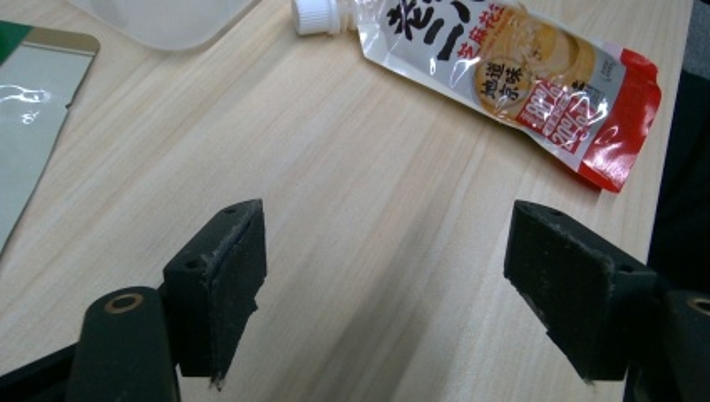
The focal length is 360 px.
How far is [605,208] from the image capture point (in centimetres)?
15.9

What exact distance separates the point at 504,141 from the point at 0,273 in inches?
7.69

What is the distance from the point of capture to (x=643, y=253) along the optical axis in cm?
15.2

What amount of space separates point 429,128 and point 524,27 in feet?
0.220

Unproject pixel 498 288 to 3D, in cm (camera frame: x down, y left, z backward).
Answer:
(3.3, -5.4, -13.7)

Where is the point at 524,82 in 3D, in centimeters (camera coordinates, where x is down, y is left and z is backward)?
(-5.2, -7.5, -16.0)

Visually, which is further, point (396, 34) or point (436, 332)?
point (396, 34)

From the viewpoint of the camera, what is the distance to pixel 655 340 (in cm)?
6.3

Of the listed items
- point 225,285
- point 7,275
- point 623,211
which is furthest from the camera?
point 623,211

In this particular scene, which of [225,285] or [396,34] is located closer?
[225,285]

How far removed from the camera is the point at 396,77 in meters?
0.172

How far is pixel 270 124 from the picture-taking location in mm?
152

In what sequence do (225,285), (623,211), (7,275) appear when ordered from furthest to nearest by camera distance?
(623,211) → (7,275) → (225,285)

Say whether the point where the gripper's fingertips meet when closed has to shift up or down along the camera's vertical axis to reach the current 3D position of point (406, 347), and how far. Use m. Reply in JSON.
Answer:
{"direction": "down", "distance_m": 0.043}

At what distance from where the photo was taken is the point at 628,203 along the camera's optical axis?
0.162m

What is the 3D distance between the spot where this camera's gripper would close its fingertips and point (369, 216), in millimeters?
28

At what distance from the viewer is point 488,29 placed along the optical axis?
6.55 inches

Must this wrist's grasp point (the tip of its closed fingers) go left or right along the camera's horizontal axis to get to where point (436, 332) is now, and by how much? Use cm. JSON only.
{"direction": "right", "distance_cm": 1.9}

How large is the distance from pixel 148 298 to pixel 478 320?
10.9 centimetres

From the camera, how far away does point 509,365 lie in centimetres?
12.7

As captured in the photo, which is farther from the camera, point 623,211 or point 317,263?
point 623,211

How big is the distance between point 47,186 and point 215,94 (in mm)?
69

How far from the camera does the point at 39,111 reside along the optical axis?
0.139m

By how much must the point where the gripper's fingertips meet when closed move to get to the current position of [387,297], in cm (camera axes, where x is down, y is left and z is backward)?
(2.7, -0.2, -1.7)

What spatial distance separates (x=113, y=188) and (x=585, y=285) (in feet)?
0.487

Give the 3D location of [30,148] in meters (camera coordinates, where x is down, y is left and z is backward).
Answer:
(-0.020, 0.119, -0.133)

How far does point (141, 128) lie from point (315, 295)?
9.5cm
